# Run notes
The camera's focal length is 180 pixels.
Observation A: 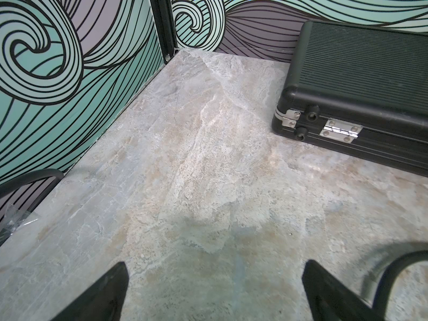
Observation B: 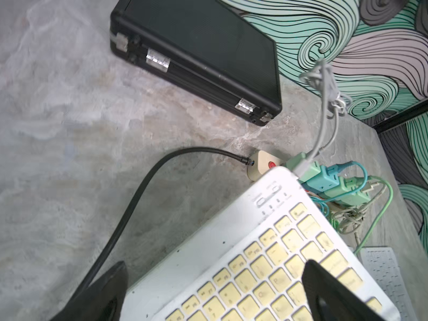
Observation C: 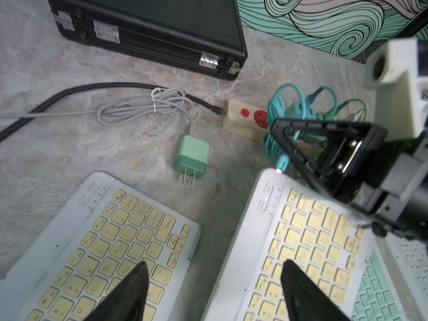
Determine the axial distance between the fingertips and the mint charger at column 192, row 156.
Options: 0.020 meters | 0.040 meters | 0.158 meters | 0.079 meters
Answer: 0.158 meters
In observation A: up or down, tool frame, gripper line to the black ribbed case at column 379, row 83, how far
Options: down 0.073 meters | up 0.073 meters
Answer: up 0.073 meters
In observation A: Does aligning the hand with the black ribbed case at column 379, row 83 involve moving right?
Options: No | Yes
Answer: Yes
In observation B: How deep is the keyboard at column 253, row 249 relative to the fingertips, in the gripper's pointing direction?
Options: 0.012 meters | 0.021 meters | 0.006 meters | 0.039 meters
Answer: 0.039 meters
